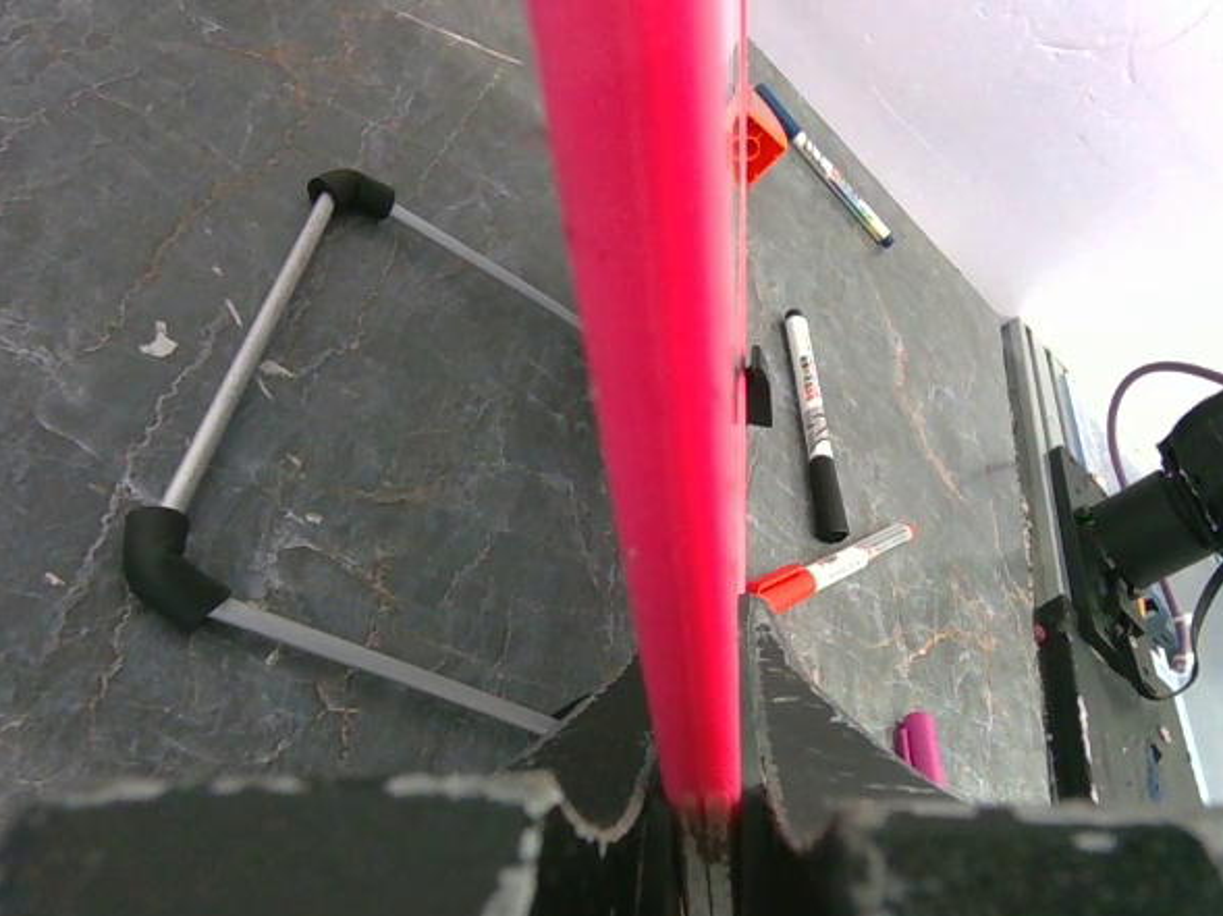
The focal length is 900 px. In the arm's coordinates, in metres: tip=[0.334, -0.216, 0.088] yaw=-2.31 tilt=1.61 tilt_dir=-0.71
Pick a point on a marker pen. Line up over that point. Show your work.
Marker pen: pixel (792, 582)
Where the gripper would land: (467, 792)
Offset right in the picture ~ 0.105 m
Offset up in the picture ~ 0.108 m
Picture right, in the arm's axes = (cos(yaw), sin(yaw)) = (cos(-2.31), sin(-2.31)) = (-0.674, -0.739)
Picture up, in the arm's axes = (-sin(yaw), cos(yaw)) = (0.739, -0.674)
Move = offset right * picture right + offset up * picture up = 0.105 * (-0.674, -0.739) + 0.108 * (0.739, -0.674) = (0.009, -0.150) m
Target = tip + move = (0.334, -0.216) + (0.009, -0.150) = (0.343, -0.366) m
Length of the move = sqrt(0.009**2 + (-0.150)**2) = 0.150 m
Lined up before the move (within 0.02 m)? 0.150 >= 0.02, so no
